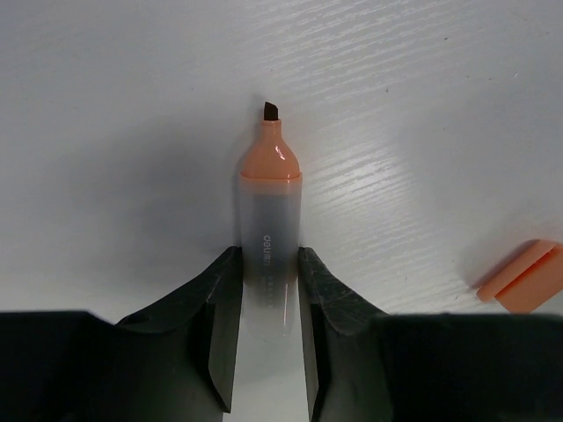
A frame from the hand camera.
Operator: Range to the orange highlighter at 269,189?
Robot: Estimated at 12.5 centimetres.
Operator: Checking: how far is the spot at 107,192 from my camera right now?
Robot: I'd say 12.8 centimetres.
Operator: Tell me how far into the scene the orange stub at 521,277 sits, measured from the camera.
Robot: I'd say 15.4 centimetres.
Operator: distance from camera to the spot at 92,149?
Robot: Maybe 12.1 centimetres.
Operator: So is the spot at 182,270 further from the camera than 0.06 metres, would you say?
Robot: yes
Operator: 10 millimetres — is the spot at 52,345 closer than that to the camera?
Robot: no
